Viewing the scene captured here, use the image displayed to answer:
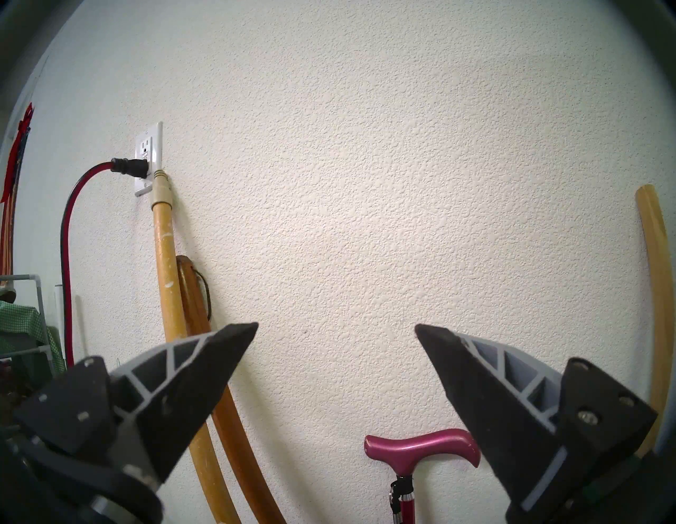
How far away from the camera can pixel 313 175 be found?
0.966ft

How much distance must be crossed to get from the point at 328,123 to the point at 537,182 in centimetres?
23.1

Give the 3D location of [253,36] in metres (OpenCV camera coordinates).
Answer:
(-0.120, -0.327, 0.322)

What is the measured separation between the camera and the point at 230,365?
0.095 meters

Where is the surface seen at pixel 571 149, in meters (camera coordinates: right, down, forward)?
(0.238, -0.112, 0.213)

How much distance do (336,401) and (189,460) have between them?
294 mm

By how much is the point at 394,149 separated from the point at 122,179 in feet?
1.546

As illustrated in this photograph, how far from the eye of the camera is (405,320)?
0.263 m

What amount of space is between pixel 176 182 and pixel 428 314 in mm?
389

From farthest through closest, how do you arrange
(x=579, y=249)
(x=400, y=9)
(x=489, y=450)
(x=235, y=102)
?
(x=235, y=102), (x=400, y=9), (x=579, y=249), (x=489, y=450)

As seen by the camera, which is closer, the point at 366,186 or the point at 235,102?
the point at 366,186

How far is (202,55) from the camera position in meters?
0.351

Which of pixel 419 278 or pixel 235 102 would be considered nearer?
pixel 419 278

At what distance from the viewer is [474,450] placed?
21.8 centimetres

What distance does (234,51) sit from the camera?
33.2 cm

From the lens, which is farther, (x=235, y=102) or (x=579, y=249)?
(x=235, y=102)

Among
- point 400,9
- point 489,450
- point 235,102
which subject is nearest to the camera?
point 489,450

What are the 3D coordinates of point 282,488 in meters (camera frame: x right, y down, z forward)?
(-0.074, 0.315, 0.307)

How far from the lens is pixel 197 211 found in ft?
1.136

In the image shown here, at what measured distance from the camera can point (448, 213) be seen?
9.90 inches

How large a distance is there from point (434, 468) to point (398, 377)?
11.6 cm

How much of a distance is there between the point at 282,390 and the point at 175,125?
421mm

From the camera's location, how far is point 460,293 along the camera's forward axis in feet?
0.811
